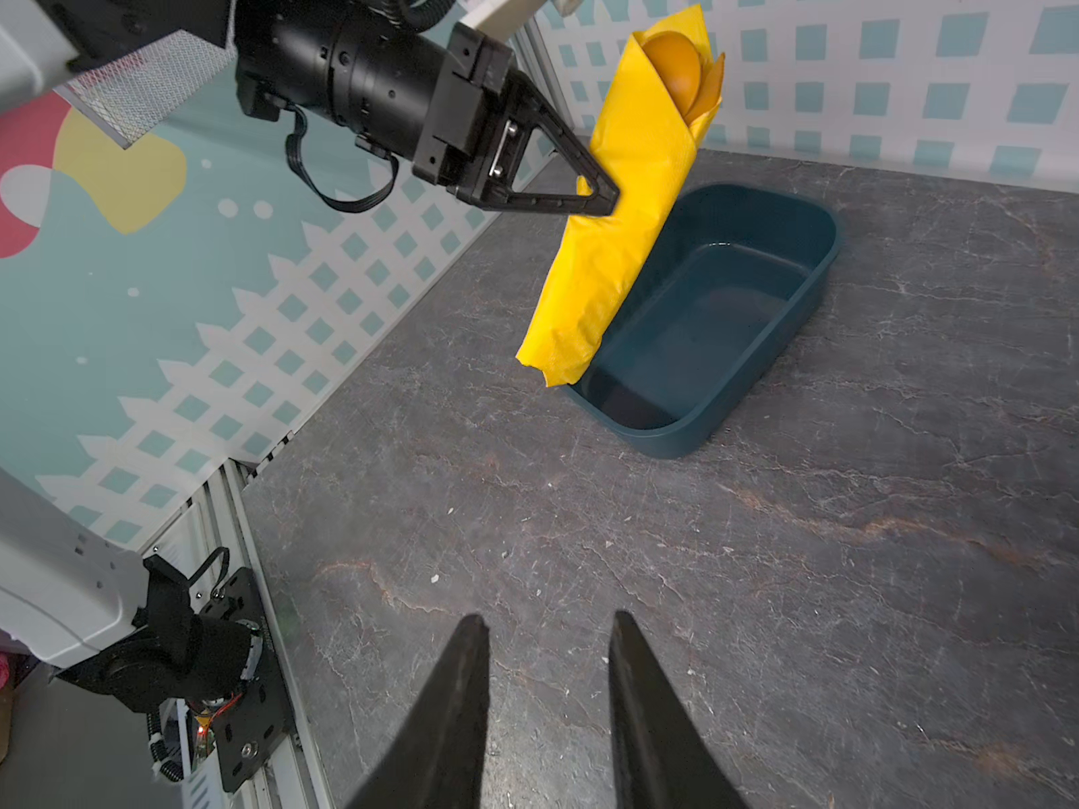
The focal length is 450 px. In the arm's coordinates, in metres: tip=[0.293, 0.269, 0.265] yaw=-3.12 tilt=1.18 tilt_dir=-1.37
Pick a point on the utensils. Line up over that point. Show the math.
Utensils: at (679, 67)
Going straight down, the gripper lands at: (710, 728)
Gap right in the picture ≈ 0.076 m, ignoring height (the point only appears left of the landing spot because of the viewpoint)
Gap up in the picture ≈ 0.260 m
Picture right, in the arm's axes = (cos(yaw), sin(yaw)) = (cos(-3.12), sin(-3.12)) = (-1.000, -0.022)
Picture up, in the arm's axes = (-sin(yaw), cos(yaw)) = (0.022, -1.000)
Move = gap right × picture right + gap up × picture up = 0.076 × (-1.000, -0.022) + 0.260 × (0.022, -1.000) = (-0.070, -0.262) m
Target = tip + move = (0.293, 0.269) + (-0.070, -0.262) = (0.223, 0.007) m
Distance to move = √((-0.070)² + (-0.262)²) = 0.271 m
Lined up already (within 0.02 m)? 0.271 ≥ 0.02, so no
